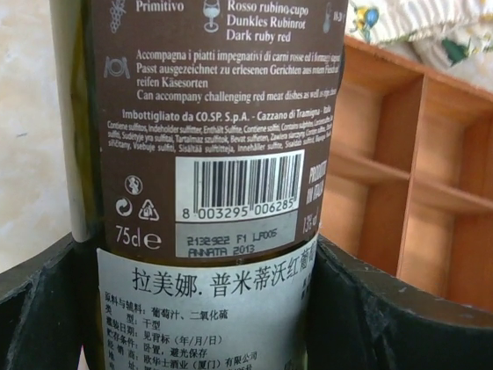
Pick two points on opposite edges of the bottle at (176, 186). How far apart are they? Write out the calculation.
True span ~ 6.6 cm
Edge pixels: (68, 186), (322, 186)
Apparent span = 322 - 68 = 254 px
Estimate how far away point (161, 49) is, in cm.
7.5
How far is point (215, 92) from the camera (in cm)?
7.7
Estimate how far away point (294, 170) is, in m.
0.09
